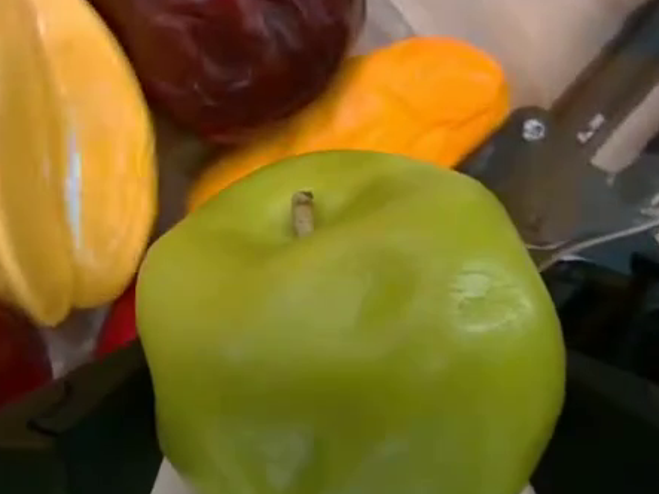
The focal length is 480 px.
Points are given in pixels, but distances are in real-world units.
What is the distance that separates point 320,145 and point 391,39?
0.079m

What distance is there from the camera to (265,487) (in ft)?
0.221

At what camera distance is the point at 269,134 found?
13.9cm

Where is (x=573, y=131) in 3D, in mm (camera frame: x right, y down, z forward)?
(98, -46, 203)

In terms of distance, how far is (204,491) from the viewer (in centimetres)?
7.3

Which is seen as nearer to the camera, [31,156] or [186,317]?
[186,317]

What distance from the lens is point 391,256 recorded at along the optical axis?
0.221ft

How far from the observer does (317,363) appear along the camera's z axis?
6.3 cm

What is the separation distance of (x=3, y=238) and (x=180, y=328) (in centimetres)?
6.9

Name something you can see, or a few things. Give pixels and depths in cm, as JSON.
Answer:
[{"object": "yellow starfruit", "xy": [8, 151], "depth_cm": 10.5}, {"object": "green apple", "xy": [350, 329], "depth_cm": 6.4}, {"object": "orange fruit", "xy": [380, 107], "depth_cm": 14.3}]

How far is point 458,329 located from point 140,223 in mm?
94

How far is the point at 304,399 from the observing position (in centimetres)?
6.4

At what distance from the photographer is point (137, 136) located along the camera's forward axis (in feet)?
0.393

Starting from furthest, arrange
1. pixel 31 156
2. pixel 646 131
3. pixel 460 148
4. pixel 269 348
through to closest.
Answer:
1. pixel 646 131
2. pixel 460 148
3. pixel 31 156
4. pixel 269 348

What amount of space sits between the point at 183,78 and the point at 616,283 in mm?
130

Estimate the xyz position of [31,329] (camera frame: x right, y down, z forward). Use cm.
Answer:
(-7.9, 2.2, 12.1)

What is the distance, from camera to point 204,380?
0.217 ft

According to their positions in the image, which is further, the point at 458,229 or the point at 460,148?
the point at 460,148
